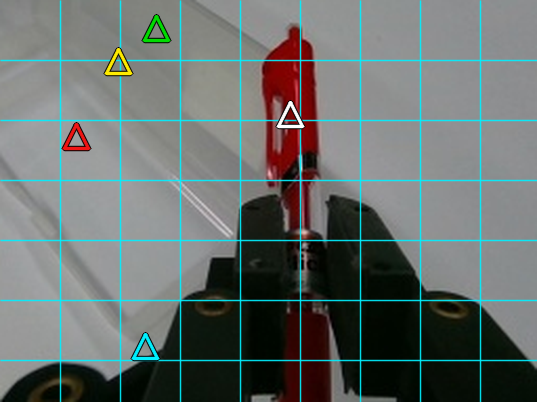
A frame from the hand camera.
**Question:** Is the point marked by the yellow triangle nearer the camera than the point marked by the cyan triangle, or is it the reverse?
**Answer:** The point marked by the cyan triangle.

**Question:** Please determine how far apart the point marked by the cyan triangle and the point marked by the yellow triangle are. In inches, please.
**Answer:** 7.4 in.

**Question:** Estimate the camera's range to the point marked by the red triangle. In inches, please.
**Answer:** 10.1 in.

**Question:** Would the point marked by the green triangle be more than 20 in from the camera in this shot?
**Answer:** No.

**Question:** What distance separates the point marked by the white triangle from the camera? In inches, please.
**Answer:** 4.3 in.

